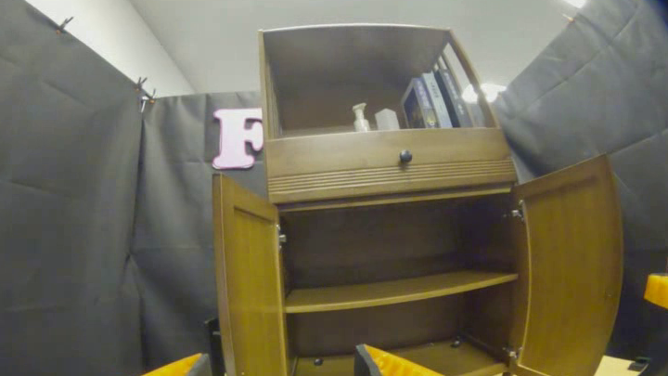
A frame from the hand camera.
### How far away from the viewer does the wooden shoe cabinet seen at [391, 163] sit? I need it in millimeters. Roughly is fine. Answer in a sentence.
Along the camera's viewing axis, the wooden shoe cabinet seen at [391, 163] is 656 mm out.

